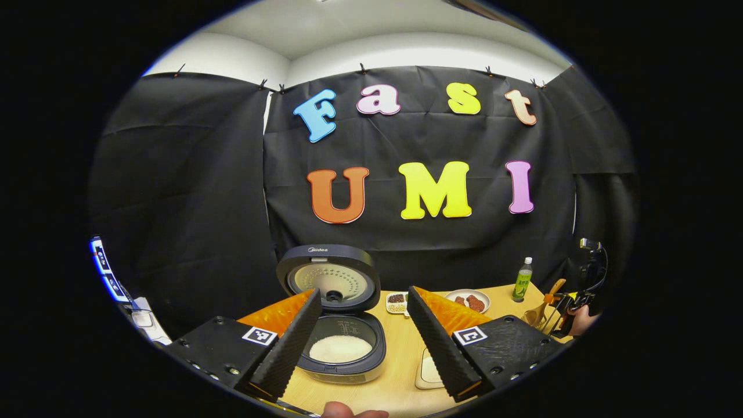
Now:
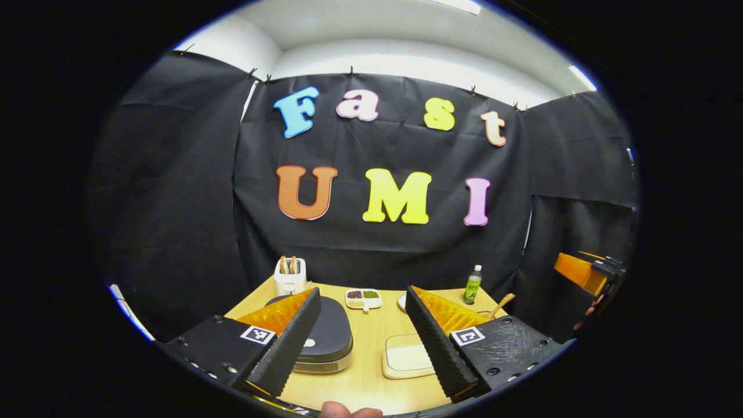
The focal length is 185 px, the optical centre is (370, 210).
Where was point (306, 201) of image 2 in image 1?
[341, 204]
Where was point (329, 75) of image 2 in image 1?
[342, 75]
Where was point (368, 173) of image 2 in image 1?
[401, 168]
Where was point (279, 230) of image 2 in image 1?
[316, 237]
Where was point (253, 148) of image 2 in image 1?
[280, 157]
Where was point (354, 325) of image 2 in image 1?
[391, 332]
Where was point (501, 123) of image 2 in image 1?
[526, 101]
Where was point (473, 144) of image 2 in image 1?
[505, 126]
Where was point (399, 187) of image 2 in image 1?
[436, 179]
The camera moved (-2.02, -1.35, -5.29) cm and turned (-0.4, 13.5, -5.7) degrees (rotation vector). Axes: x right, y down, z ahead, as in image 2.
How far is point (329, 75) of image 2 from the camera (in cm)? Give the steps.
Same point in image 1: (342, 75)
Lens distortion: too large to triangulate
Depth: about 82.1 cm
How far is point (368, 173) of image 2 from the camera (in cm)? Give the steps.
Same point in image 1: (401, 168)
Lens distortion: too large to triangulate
Depth: about 89.2 cm
